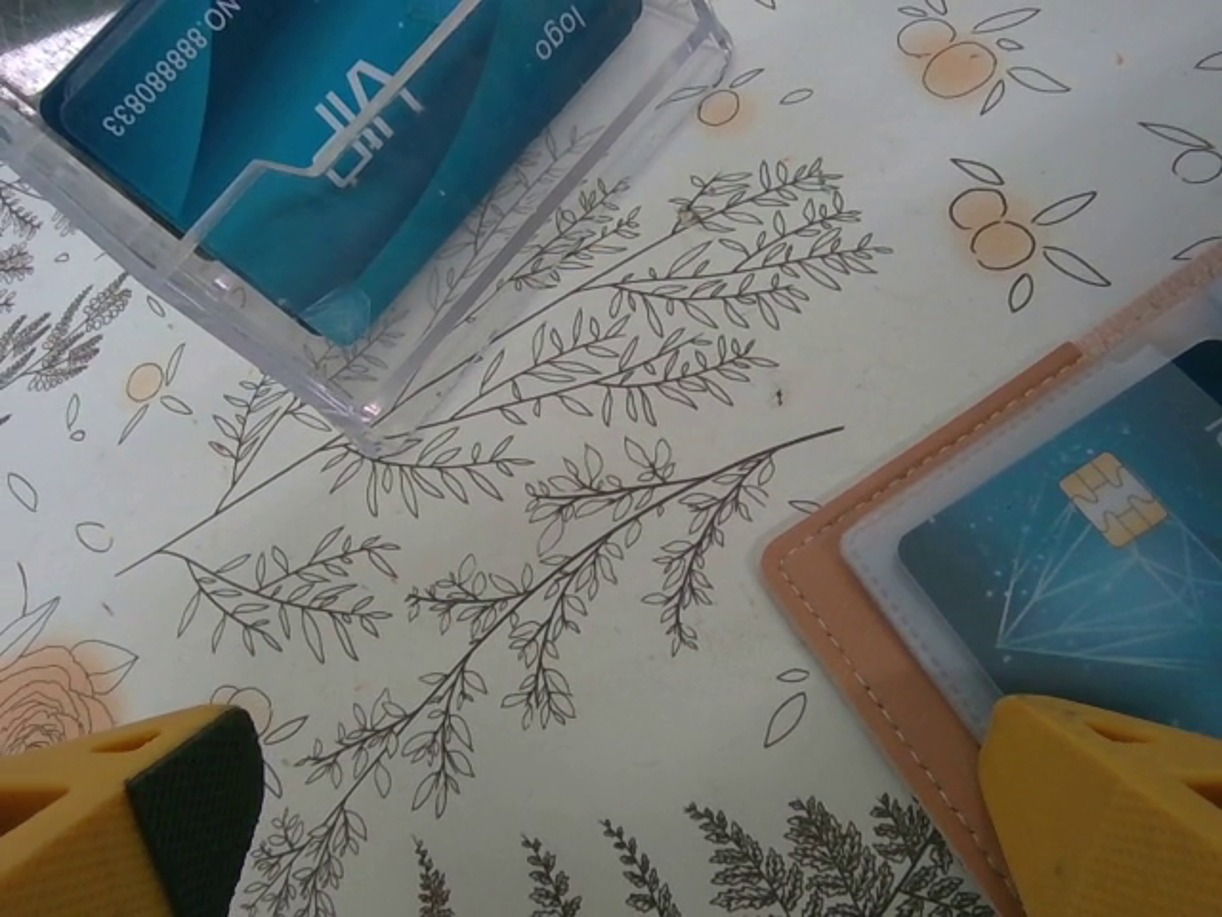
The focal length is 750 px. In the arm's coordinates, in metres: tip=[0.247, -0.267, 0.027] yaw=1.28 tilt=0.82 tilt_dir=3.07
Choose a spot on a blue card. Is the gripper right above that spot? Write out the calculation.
Blue card: at (1075, 568)
Spot straight below the gripper: (652, 738)
Error right in the image ≈ 0.060 m
Error up in the image ≈ 0.020 m
Image right, in the arm's axes = (cos(yaw), sin(yaw)) = (cos(1.28), sin(1.28)) = (0.287, 0.958)
Image up, in the arm's axes = (-sin(yaw), cos(yaw)) = (-0.958, 0.287)
Move = error right · image right + error up · image up = 0.060 · (0.287, 0.958) + 0.020 · (-0.958, 0.287) = (-0.002, 0.063) m
Target = tip + move = (0.247, -0.267) + (-0.002, 0.063) = (0.245, -0.204) m
Length of the move = √((-0.002)² + 0.063²) = 0.063 m
Lined up (within 0.02 m)? 0.063 ≥ 0.02, so no
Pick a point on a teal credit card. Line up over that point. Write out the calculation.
Teal credit card: at (193, 90)
Spot straight below the gripper: (652, 738)
Error right in the image ≈ -0.058 m
Error up in the image ≈ 0.093 m
Image right, in the arm's axes = (cos(yaw), sin(yaw)) = (cos(1.28), sin(1.28)) = (0.287, 0.958)
Image up, in the arm's axes = (-sin(yaw), cos(yaw)) = (-0.958, 0.287)
Move = error right · image right + error up · image up = -0.058 · (0.287, 0.958) + 0.093 · (-0.958, 0.287) = (-0.106, -0.029) m
Target = tip + move = (0.247, -0.267) + (-0.106, -0.029) = (0.141, -0.296) m
Length of the move = √((-0.106)² + (-0.029)²) = 0.110 m
Lined up before moving (within 0.02 m)? 0.110 ≥ 0.02, so no
